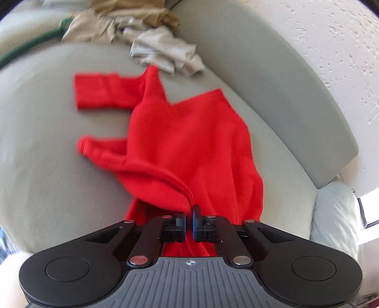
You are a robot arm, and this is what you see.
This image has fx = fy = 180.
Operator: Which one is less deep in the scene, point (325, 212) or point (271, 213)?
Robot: Point (271, 213).
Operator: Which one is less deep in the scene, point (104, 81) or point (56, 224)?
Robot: Point (56, 224).
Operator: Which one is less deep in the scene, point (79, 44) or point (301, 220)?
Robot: Point (79, 44).
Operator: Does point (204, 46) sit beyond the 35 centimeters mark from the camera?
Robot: Yep.
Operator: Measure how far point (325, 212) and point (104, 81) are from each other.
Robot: 69.0 centimeters.
